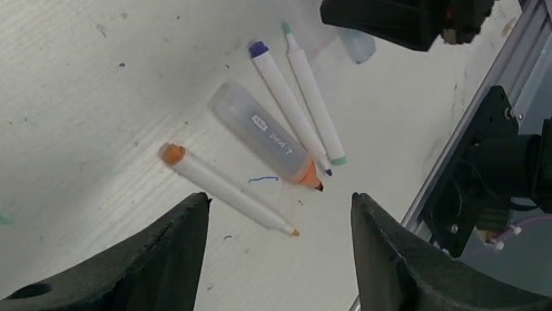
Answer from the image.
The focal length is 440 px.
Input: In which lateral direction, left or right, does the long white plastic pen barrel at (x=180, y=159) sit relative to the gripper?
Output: left
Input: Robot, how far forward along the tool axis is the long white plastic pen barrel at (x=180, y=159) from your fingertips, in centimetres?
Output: around 6.8 centimetres
